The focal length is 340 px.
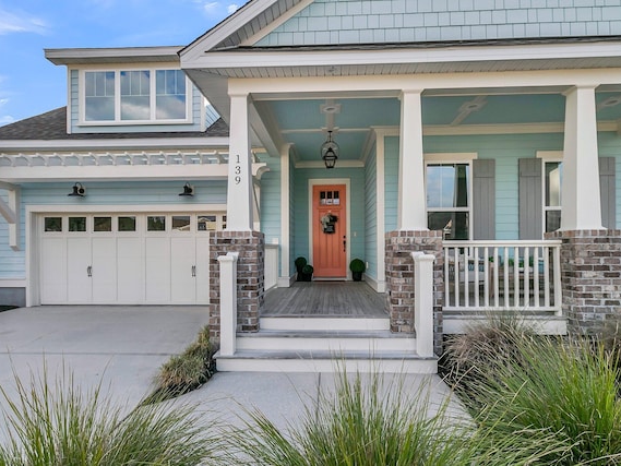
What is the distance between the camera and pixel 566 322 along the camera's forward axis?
4.03 meters

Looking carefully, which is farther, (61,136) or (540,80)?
(61,136)

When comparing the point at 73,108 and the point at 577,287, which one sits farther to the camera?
the point at 73,108

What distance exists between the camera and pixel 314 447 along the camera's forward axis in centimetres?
137

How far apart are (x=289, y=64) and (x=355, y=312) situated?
3.08 metres

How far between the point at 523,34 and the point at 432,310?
3.46m

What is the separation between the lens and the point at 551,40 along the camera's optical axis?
12.3ft

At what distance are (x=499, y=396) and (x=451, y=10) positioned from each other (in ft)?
14.1

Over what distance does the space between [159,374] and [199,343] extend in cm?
57

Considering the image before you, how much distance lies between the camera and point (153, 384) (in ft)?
11.3

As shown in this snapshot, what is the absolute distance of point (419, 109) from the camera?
3.98 m

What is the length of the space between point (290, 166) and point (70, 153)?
4761 mm

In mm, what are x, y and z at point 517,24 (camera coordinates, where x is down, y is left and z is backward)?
(-2494, -2484, -4076)

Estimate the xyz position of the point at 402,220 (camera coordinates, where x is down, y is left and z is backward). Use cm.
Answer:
(-14, -106, -394)

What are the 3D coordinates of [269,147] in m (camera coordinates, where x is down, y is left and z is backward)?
(-1.61, 0.78, -6.48)

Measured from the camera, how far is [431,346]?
12.1 ft

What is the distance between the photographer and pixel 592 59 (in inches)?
149

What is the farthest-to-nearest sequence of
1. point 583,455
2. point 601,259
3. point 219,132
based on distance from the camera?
1. point 219,132
2. point 601,259
3. point 583,455

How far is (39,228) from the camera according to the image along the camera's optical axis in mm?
7666

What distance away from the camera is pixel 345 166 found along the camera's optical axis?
26.9 ft

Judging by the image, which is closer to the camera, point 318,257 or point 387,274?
point 387,274

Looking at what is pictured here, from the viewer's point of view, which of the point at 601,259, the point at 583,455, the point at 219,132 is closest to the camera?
the point at 583,455

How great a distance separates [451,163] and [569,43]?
261cm
